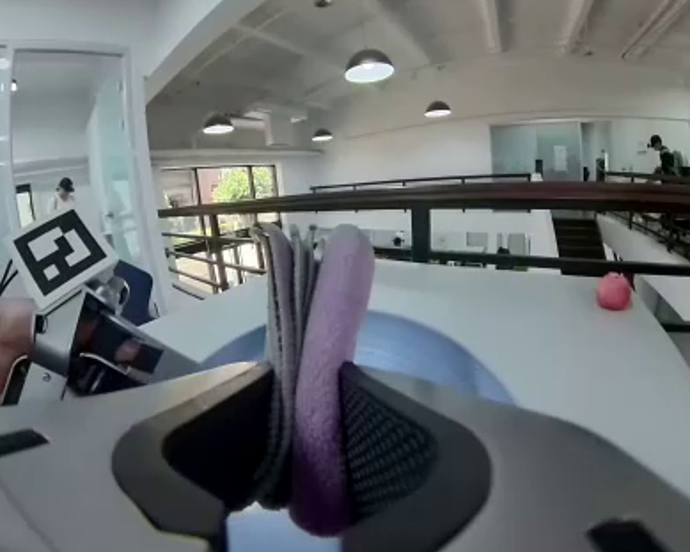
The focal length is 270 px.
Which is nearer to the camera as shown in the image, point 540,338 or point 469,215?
point 540,338

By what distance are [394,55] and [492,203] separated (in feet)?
17.43

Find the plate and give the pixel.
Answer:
(444,346)

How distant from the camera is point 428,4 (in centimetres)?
278.3

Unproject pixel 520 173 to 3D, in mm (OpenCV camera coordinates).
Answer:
(3895, -2101, 5117)

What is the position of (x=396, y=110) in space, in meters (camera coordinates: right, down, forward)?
(1.272, -3.740, 5.440)

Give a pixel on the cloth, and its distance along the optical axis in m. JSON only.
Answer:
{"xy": [314, 318], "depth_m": 0.103}

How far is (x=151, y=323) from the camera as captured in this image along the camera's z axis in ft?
1.79

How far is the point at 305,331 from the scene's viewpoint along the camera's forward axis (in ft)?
0.34

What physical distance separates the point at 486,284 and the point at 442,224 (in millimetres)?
5712

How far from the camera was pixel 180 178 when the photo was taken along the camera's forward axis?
4746 mm

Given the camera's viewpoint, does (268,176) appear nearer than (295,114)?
No

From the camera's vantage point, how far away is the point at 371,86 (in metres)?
5.41

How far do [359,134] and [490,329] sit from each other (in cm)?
654.2

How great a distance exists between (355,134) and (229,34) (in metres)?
3.82

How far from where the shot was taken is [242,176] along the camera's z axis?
548.3 centimetres

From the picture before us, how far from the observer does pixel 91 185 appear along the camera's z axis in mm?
1826

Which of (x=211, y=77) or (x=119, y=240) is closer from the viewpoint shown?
(x=119, y=240)

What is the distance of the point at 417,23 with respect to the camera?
328.6 centimetres
